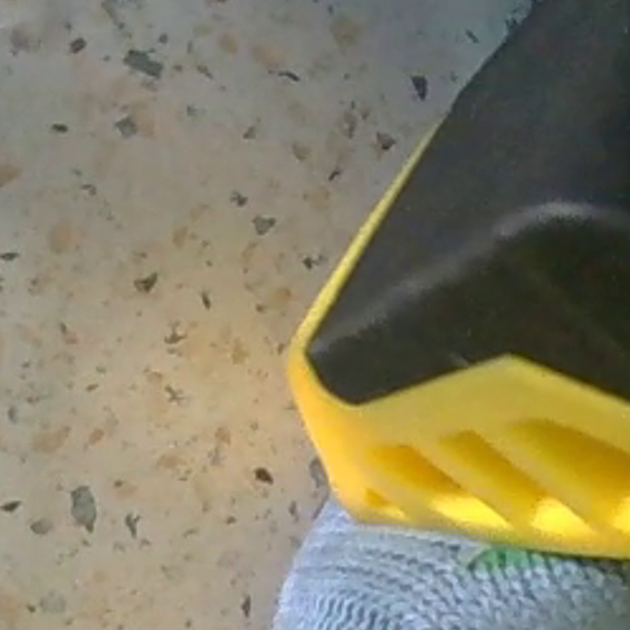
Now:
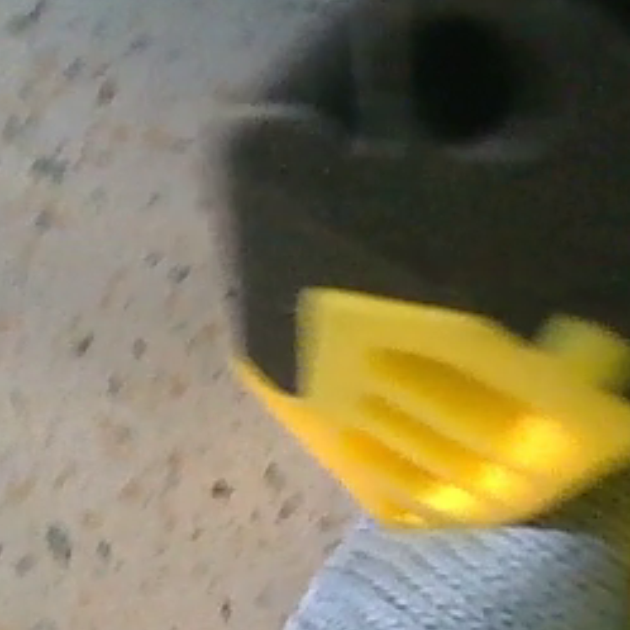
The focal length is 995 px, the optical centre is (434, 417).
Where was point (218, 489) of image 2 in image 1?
[261, 475]
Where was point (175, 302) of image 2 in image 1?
[254, 255]
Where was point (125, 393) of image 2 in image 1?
[183, 348]
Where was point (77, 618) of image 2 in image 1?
[90, 594]
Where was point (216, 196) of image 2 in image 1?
[316, 143]
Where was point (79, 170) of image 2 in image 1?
[176, 75]
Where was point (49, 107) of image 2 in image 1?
out of view
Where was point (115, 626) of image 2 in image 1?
[129, 608]
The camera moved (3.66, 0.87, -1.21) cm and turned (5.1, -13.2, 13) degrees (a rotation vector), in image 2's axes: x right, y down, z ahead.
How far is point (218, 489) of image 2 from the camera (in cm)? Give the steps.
Same point in image 1: (261, 475)
Lens distortion: small
Without the rotation = (261, 475) rotated by (-5.1, 13.2, -13) degrees = (517, 575)
Parallax in x = 517 - 218 = 299 px
Pixels from centre = 517 - 434 = 83 px
Depth = (focal length · move right - pixels from centre · move ahead) / parallax = (995 · 3.66 - 83 · (-1.21)) / 299 = (3641.7 - (-100.43)) / 299 = 3742.13 / 299 = 12.5 cm
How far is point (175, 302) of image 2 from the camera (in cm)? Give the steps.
Same point in image 1: (254, 255)
Lens distortion: small
Without the rotation = (254, 255) rotated by (-5.1, 13.2, -13) degrees = (463, 364)
Parallax in x = 463 - 175 = 288 px
Pixels from centre = 463 - 434 = 29 px
Depth = (focal length · move right - pixels from centre · move ahead) / parallax = (995 · 3.66 - 29 · (-1.21)) / 288 = (3641.7 - (-35.09)) / 288 = 3676.79 / 288 = 12.8 cm
